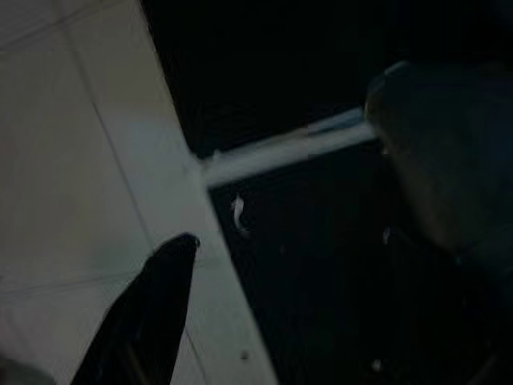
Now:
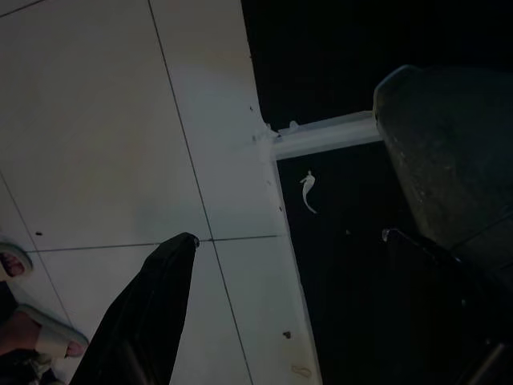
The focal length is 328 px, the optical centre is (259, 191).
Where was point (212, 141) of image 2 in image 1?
[147, 176]
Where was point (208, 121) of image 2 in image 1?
[141, 157]
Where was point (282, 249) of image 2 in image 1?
[226, 273]
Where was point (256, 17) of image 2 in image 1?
[170, 58]
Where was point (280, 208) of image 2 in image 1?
[218, 233]
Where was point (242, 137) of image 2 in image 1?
[173, 169]
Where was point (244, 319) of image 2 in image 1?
[201, 350]
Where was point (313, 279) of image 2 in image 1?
[260, 300]
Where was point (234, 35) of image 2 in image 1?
[153, 77]
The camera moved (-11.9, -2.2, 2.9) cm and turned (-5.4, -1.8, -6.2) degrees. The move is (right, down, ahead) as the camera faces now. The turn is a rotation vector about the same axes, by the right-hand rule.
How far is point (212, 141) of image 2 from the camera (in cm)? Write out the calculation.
Same point in image 1: (147, 176)
Lens distortion: small
With the camera's turn undone = (147, 176) rotated by (5.4, 1.8, 6.2) degrees = (161, 134)
Shift in x = 161 - 212 = -51 px
Pixels from centre = 161 - 259 = -98 px
Depth = (focal length * move right - pixels from centre * move ahead) / shift = (328 * (-11.9) - (-98) * 2.9) / (-51) = (-3903.2 - (-284.2)) / (-51) = -3619 / (-51) = 71.0 cm
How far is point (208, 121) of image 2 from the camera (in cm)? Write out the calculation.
Same point in image 1: (141, 157)
Lens distortion: small
With the camera's turn undone = (141, 157) rotated by (5.4, 1.8, 6.2) degrees = (157, 114)
Shift in x = 157 - 208 = -51 px
Pixels from centre = 157 - 259 = -102 px
Depth = (focal length * move right - pixels from centre * move ahead) / shift = (328 * (-11.9) - (-102) * 2.9) / (-51) = (-3903.2 - (-295.8)) / (-51) = -3607.4 / (-51) = 70.7 cm
